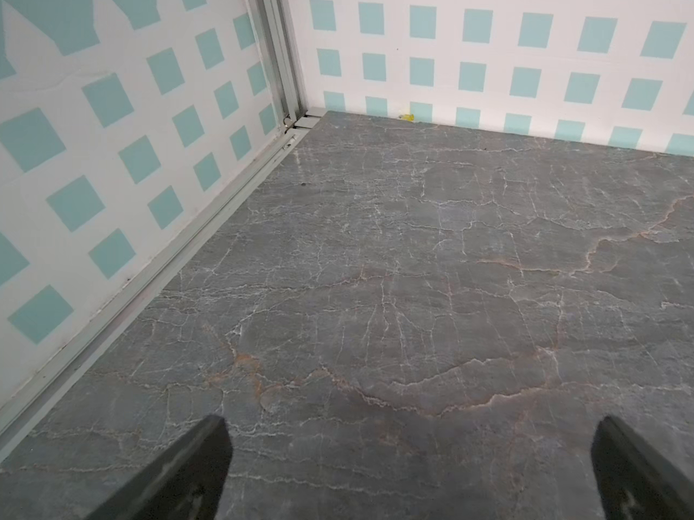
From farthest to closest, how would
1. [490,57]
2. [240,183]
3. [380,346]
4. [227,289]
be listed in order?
[240,183] > [490,57] > [227,289] > [380,346]

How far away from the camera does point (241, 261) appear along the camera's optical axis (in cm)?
29.1

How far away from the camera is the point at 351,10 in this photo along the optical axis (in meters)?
0.398

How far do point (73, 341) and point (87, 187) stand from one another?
111 millimetres

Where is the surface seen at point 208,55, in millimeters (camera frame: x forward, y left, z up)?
(380, 135, 193)

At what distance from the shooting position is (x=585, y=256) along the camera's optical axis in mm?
249

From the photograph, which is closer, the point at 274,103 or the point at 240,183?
the point at 240,183

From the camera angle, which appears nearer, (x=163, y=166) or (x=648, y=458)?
(x=648, y=458)

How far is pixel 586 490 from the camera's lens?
16.1cm

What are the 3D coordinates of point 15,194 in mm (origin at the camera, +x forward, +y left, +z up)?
(271, 209, 41)

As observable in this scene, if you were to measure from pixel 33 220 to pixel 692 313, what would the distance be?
44.3 centimetres

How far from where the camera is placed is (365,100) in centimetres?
46.3

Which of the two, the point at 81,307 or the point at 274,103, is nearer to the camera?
the point at 81,307

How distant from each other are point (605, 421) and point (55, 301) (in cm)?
35.3

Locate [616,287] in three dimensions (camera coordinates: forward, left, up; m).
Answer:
(0.228, -0.187, -0.018)

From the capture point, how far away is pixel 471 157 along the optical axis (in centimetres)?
34.9

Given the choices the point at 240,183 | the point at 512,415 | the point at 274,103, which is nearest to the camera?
the point at 512,415

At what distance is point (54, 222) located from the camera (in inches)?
11.60

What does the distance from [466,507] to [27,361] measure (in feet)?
1.008

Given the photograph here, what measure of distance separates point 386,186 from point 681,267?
0.240 meters

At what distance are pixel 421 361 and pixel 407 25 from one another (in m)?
0.344

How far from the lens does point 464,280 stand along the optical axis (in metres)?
0.251

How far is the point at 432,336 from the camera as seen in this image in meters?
0.226
